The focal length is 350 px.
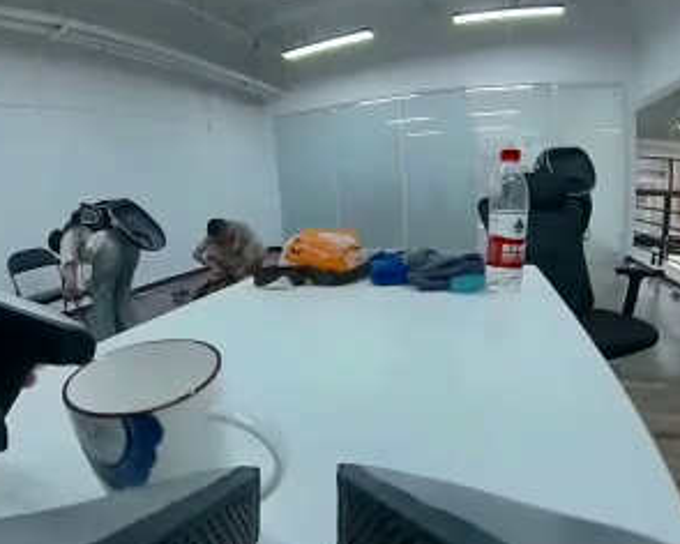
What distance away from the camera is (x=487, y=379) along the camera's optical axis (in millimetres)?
322

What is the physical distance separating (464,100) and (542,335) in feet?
17.189

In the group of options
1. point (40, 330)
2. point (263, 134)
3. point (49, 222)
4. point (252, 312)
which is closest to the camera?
point (40, 330)

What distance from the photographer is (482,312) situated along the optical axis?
1.603 ft

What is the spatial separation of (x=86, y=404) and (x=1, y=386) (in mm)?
99

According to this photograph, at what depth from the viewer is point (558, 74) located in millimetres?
4210

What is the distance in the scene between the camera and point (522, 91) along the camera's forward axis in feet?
14.551

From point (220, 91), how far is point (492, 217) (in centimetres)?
548.4

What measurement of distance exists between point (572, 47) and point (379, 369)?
19.230ft

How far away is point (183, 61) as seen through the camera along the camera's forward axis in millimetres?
3756

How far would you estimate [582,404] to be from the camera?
0.861 feet

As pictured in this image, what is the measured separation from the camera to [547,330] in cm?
41.2

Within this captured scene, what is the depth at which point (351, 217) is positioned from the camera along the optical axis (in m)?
5.583

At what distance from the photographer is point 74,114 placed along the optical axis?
2946mm

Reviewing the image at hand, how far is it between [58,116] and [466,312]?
165.02 inches

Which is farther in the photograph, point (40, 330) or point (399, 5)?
point (399, 5)

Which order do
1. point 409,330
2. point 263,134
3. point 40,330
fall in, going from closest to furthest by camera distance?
point 40,330 → point 409,330 → point 263,134

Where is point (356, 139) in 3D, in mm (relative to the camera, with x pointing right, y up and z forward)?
(276, 2078, 5340)

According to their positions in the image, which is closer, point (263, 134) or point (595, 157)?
point (595, 157)

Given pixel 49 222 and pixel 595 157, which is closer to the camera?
pixel 49 222

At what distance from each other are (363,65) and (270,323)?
5.701 meters

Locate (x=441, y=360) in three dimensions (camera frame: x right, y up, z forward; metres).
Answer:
(0.111, -0.095, 0.368)

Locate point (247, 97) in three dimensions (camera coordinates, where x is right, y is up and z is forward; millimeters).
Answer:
(-1492, 2966, 5446)
